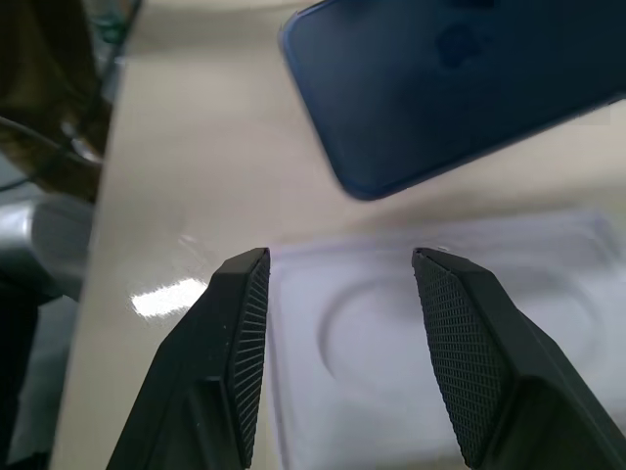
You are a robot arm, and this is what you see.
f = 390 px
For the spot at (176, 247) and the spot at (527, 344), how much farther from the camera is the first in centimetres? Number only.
15.0
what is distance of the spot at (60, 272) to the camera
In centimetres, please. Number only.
33.9
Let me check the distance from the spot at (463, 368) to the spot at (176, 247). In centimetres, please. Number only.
17.4
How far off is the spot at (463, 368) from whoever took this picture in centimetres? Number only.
7.2
